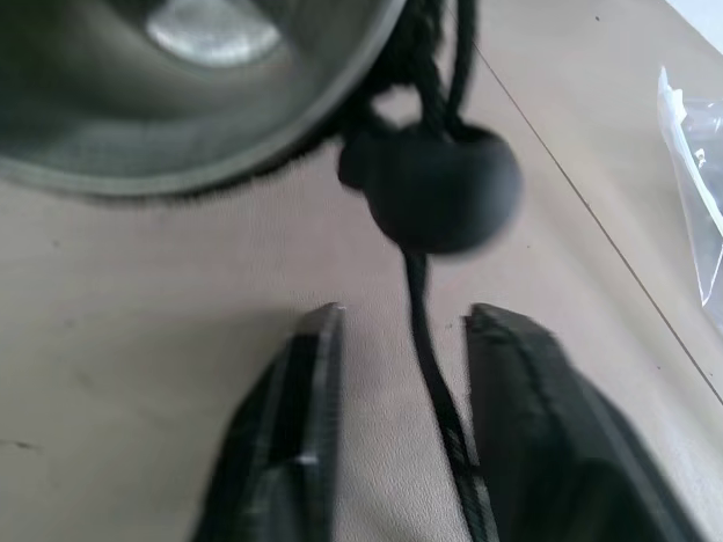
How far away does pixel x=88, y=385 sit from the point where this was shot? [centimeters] Roughly 8.5 centimeters.
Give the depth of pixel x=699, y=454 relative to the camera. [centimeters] Somewhere near 12.7 centimeters.
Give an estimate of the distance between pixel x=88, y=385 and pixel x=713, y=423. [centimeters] It's about 16.7 centimeters.
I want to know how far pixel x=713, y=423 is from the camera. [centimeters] About 13.7 centimeters.
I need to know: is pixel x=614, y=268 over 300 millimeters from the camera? no
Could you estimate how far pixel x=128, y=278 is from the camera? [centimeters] 9.7 centimeters, roughly.
